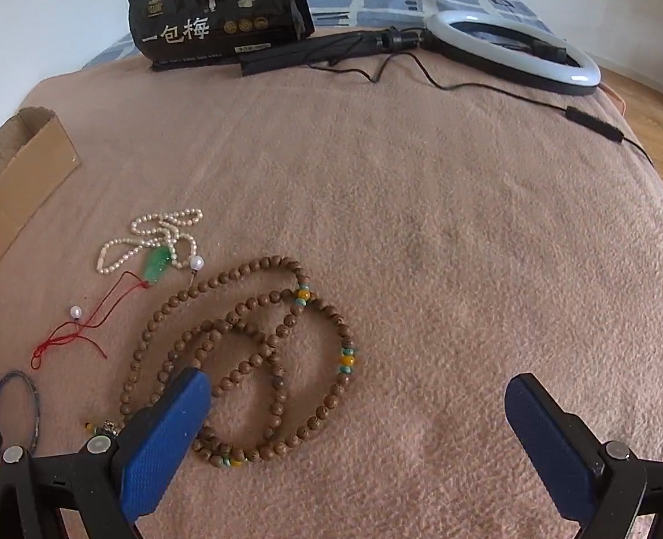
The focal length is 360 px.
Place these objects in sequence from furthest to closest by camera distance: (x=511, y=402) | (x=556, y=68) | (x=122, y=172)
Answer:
(x=556, y=68) > (x=122, y=172) > (x=511, y=402)

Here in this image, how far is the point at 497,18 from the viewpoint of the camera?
431mm

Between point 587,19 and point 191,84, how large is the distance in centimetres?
165.2

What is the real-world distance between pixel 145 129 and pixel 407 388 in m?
0.34

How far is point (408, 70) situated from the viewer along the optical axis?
33.4 centimetres

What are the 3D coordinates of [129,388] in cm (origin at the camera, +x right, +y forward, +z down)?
(-11.1, 16.3, 6.4)

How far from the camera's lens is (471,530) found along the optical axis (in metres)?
0.12

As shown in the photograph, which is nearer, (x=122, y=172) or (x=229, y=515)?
(x=229, y=515)

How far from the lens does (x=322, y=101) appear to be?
30.3 cm

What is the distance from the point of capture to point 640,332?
157 mm

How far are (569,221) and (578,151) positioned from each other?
10.2 cm

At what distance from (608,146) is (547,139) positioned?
0.260 ft

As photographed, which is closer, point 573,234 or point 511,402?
point 511,402

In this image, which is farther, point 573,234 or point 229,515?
point 573,234

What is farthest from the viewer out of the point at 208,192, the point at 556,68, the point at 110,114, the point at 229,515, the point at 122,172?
the point at 110,114

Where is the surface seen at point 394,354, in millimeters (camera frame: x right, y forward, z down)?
(31, 170, 42)

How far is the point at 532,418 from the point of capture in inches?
3.27

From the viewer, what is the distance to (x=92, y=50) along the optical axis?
1.892 ft

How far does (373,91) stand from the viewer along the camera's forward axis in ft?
1.01

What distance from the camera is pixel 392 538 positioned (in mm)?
122

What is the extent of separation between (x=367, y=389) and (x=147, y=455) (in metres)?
0.11

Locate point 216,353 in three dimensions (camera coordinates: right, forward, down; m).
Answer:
(-0.060, 0.176, 0.043)

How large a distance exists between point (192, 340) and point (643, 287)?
0.29m
